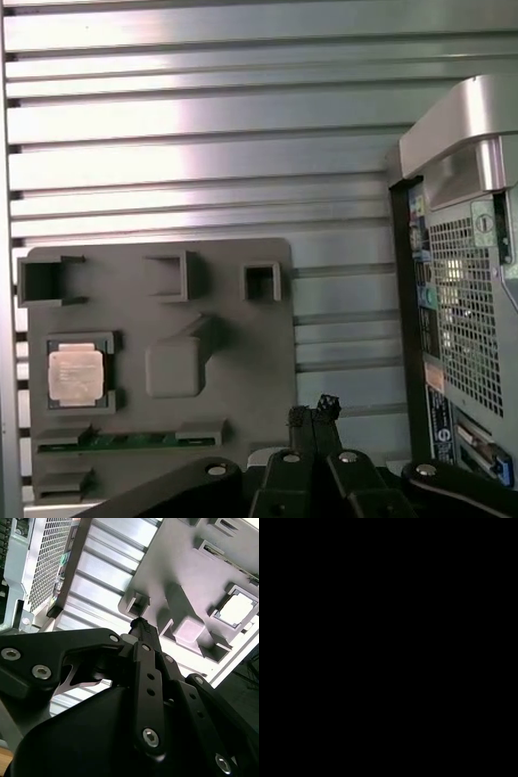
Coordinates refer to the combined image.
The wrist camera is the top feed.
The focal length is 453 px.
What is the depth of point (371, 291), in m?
0.384
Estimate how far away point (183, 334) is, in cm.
27.1
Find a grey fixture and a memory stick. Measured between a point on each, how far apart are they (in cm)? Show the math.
Grey fixture: at (223, 303), depth: about 37.4 cm
Memory stick: at (137, 438), depth: about 35.8 cm
Gap across the image: about 12.6 cm
Depth gap = 37.4 - 35.8 = 1.6 cm
Total distance = sqrt(gap across the image^2 + depth gap^2) = sqrt(12.6^2 + 1.6^2) = 12.7 cm
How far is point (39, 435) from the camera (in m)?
0.351
